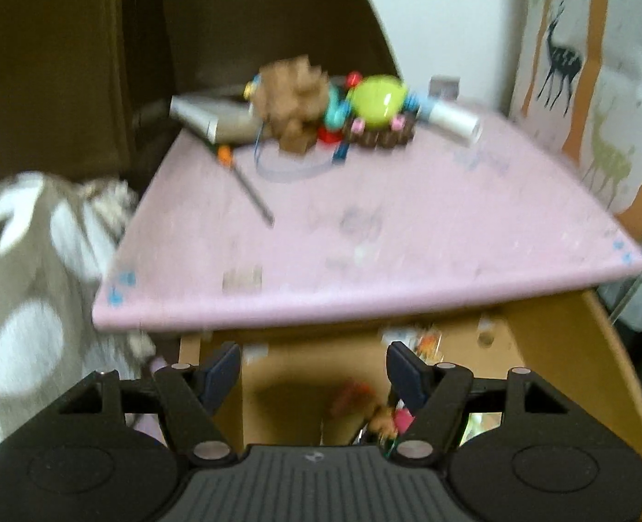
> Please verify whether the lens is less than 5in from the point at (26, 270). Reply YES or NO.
NO.
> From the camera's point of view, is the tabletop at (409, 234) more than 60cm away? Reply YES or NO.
NO.
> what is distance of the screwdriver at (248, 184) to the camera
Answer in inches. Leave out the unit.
11.3
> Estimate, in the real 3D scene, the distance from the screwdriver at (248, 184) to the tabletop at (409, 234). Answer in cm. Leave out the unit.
14.1
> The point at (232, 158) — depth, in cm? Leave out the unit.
31.9
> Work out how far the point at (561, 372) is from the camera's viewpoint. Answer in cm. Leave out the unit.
28.7
